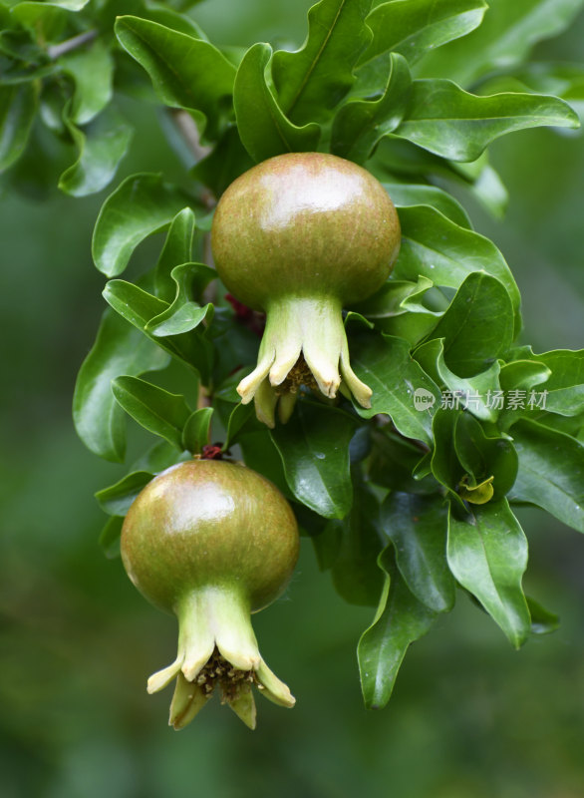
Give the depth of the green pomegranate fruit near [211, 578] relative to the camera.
11.3 inches.
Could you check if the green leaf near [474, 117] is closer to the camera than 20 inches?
Yes.
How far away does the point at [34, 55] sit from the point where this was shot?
14.6 inches.
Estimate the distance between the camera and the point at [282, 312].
11.6 inches.
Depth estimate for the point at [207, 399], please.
13.1 inches.
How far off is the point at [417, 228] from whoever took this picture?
12.6 inches.
